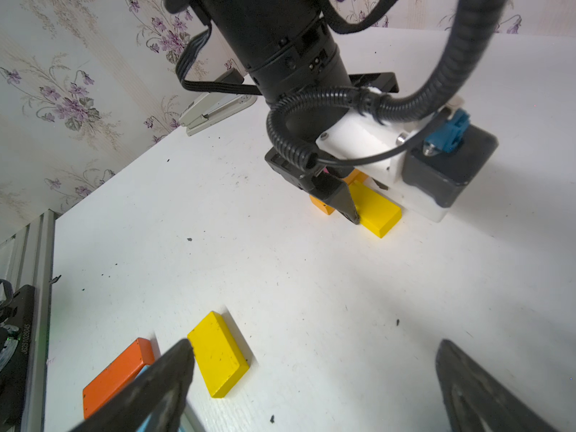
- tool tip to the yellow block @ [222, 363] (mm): 141
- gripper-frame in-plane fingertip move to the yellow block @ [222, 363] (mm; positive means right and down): -72, 103
